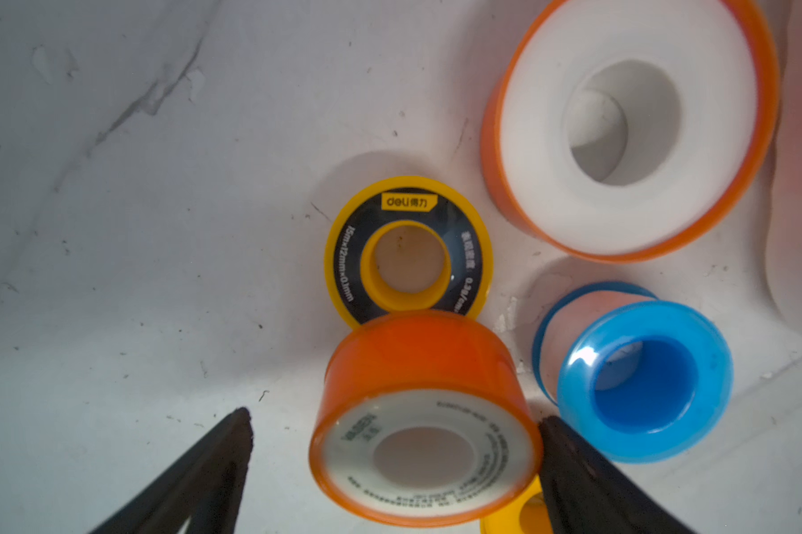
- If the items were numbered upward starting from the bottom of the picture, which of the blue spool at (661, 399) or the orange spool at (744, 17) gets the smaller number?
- the blue spool
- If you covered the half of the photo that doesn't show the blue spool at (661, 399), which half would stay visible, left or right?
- right
